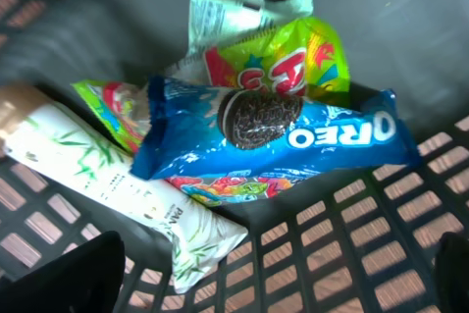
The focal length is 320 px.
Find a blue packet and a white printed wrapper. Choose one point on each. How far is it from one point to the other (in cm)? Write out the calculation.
Blue packet: at (227, 132), depth ≈ 17.0 cm
White printed wrapper: at (54, 144), depth ≈ 21.3 cm
Gap across the image ≈ 12.4 cm
Depth gap = 21.3 − 17.0 = 4.3 cm
Straight-line distance = √(gap across the image² + depth gap²) = √(12.4² + 4.3²) = 13.1 cm
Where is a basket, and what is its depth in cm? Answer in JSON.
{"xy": [464, 29], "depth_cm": 23.6}
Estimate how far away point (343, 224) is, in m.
0.233
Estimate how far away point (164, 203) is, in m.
0.238
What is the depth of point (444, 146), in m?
0.234
